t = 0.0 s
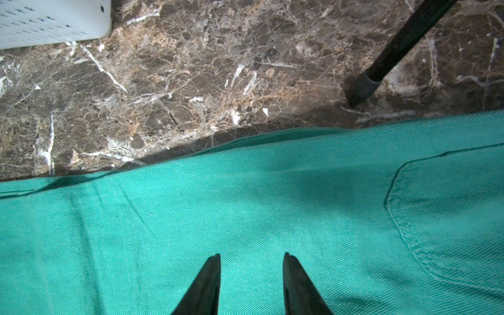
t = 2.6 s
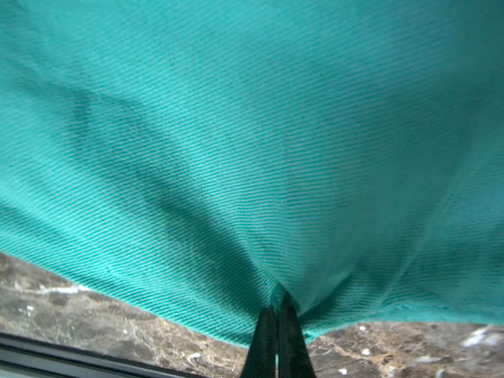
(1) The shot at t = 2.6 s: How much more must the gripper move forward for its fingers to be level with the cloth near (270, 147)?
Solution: 1.3 centimeters
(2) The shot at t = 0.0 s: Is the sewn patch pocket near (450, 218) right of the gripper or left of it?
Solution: right
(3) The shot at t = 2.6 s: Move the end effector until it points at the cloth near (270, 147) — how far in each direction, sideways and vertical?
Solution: 0.2 centimeters left; 6.7 centimeters up
